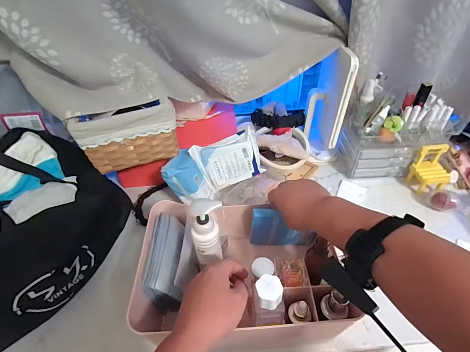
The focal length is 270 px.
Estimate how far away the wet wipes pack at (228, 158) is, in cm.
67.8
